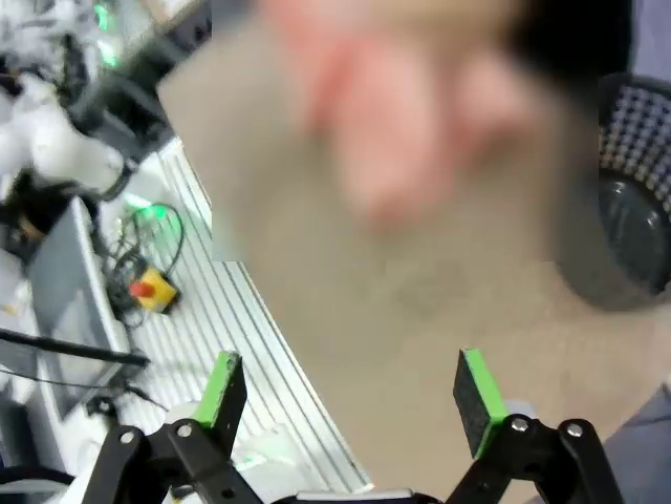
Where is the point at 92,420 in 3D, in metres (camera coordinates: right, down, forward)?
(-0.611, 0.405, 0.752)

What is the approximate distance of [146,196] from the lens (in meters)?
0.892

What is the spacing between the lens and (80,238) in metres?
0.959

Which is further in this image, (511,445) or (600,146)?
(600,146)

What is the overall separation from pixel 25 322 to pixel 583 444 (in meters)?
1.477

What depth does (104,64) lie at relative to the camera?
1.486m

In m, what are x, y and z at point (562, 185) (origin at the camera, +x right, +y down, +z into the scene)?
(0.333, -0.108, 0.484)

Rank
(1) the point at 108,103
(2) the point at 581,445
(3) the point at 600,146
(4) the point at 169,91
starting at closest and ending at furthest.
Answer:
(2) the point at 581,445 < (3) the point at 600,146 < (4) the point at 169,91 < (1) the point at 108,103

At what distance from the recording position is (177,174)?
958mm

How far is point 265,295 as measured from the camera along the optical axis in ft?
1.930

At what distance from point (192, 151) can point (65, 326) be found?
0.642 meters

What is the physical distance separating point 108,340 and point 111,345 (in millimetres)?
21

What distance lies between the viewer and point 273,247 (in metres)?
0.610

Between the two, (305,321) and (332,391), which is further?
(305,321)

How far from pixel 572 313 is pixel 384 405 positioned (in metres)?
0.285

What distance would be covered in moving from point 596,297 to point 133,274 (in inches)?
39.25

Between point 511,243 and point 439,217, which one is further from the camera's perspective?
point 439,217

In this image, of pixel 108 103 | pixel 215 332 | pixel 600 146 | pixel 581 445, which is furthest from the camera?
pixel 108 103

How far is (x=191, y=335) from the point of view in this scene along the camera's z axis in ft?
2.579

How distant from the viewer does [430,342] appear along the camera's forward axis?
0.489 m

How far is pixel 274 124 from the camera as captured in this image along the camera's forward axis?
694 mm

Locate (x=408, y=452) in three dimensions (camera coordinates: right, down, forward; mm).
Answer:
(96, 257, 454)

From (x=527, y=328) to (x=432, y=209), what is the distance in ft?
0.712
